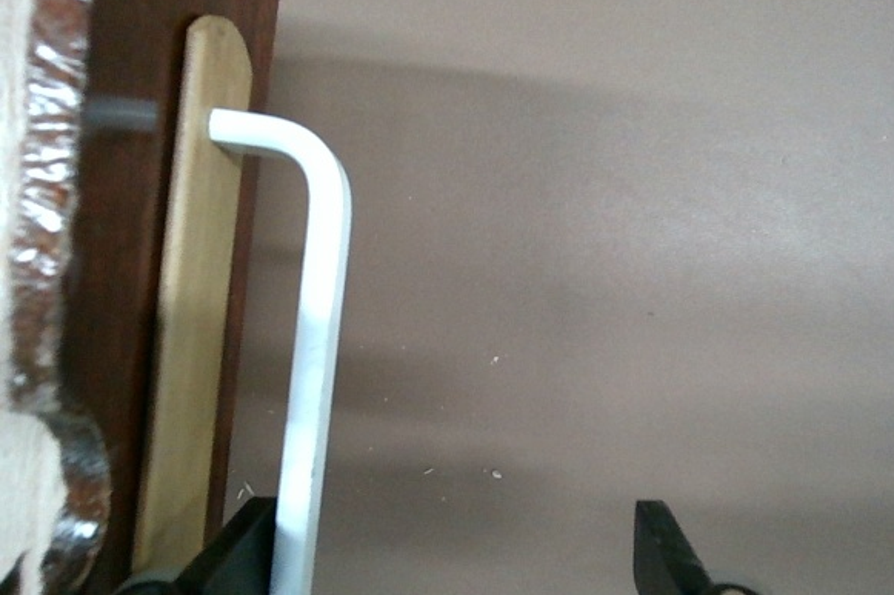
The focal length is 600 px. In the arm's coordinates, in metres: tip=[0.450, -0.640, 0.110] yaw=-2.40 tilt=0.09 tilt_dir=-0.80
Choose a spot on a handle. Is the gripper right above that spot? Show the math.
Handle: pixel (316, 392)
Where the gripper would land: (477, 436)
Offset right in the picture ≈ -0.029 m
Offset up in the picture ≈ 0.044 m
Picture right, in the arm's axes = (cos(yaw), sin(yaw)) = (cos(-2.40), sin(-2.40)) = (-0.737, -0.675)
Picture up, in the arm's axes = (-sin(yaw), cos(yaw)) = (0.675, -0.737)
Move = offset right × picture right + offset up × picture up = -0.029 × (-0.737, -0.675) + 0.044 × (0.675, -0.737) = (0.051, -0.013) m
Goal = tip + move = (0.450, -0.640) + (0.051, -0.013) = (0.501, -0.653) m
Length of the move = √(0.051² + (-0.013)²) = 0.053 m
Lined up (within 0.02 m)? 0.053 ≥ 0.02, so no
